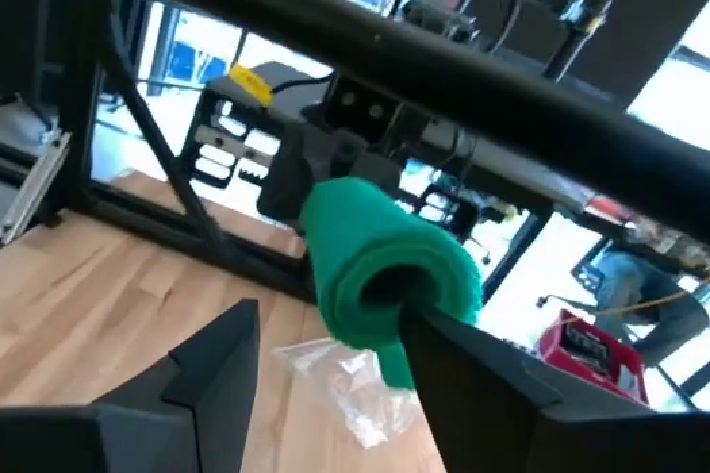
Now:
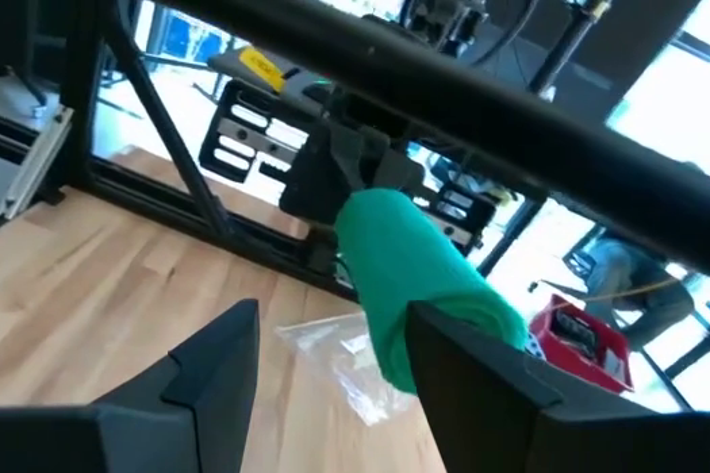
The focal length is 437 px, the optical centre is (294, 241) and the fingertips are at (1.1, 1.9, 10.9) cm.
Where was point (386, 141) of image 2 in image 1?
[363, 144]
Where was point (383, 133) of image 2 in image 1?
[361, 137]
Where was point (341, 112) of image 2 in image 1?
[319, 118]
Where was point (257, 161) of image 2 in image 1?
[237, 169]
